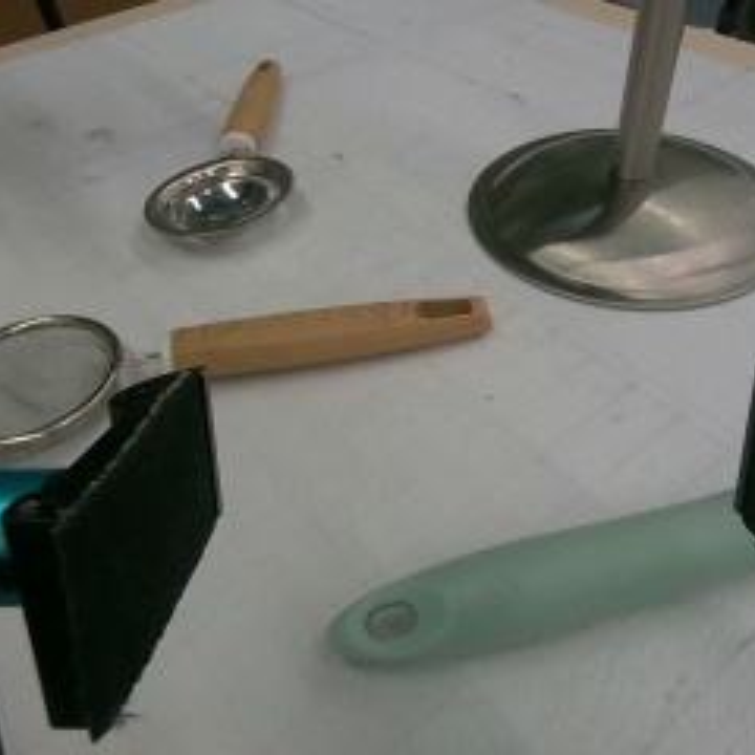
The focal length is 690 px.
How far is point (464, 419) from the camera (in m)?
0.236
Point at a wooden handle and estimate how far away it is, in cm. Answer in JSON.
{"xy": [338, 335], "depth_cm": 24.9}
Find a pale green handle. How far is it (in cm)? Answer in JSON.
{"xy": [555, 580], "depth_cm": 17.2}
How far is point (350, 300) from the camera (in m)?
0.288
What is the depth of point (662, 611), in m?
0.182
